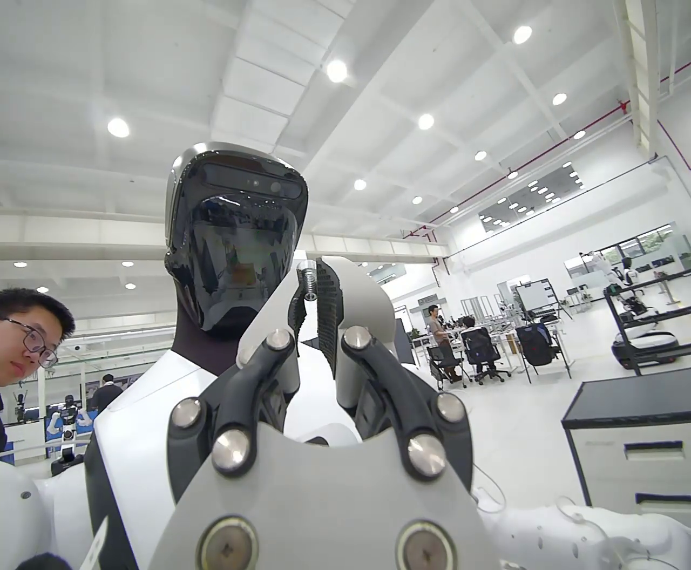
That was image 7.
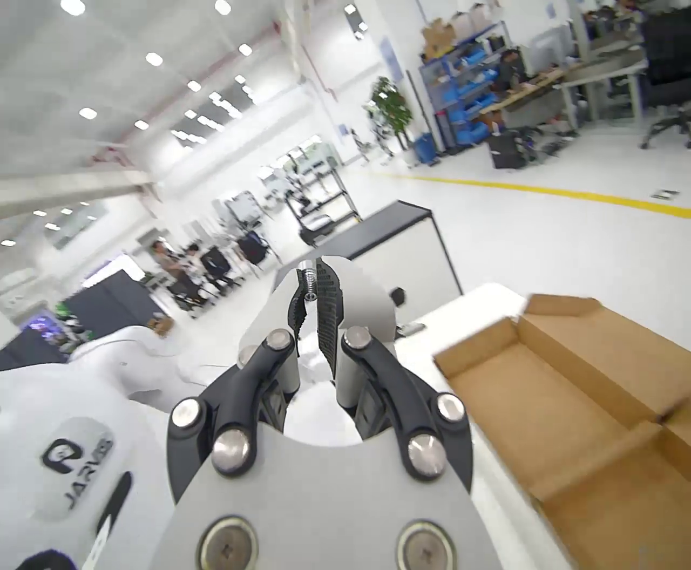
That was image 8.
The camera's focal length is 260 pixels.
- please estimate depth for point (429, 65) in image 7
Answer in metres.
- Roughly 3.62 metres
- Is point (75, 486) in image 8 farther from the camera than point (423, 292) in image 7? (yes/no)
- No
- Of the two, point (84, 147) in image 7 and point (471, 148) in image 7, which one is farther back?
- Point (471, 148) in image 7
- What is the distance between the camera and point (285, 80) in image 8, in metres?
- Roughly 5.78 metres
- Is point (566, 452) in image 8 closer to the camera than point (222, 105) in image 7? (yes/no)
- Yes
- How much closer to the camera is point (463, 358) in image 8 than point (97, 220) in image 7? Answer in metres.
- 3.37 metres
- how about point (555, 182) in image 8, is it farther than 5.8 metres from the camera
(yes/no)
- No
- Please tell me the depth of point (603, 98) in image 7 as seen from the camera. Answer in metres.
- Roughly 4.58 metres
